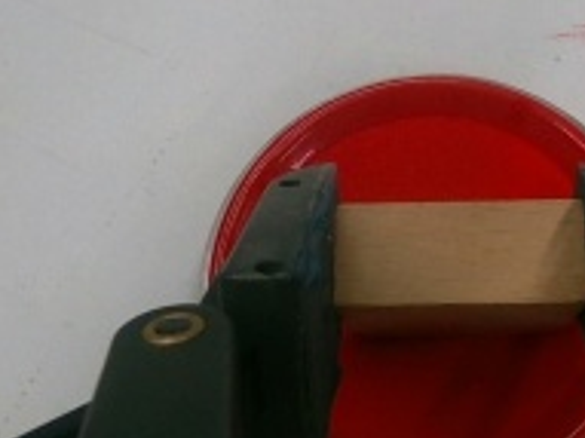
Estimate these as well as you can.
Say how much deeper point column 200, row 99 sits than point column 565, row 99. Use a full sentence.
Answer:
Behind point column 565, row 99, at a greater camera distance, sits point column 200, row 99, by 0.022 m.
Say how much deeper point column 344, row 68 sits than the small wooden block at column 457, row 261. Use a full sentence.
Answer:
Behind the small wooden block at column 457, row 261, at a greater camera distance, sits point column 344, row 68, by 0.061 m.
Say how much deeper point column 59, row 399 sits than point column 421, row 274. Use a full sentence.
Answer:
Behind point column 421, row 274, at a greater camera distance, sits point column 59, row 399, by 0.051 m.
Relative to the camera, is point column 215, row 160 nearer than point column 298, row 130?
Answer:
no
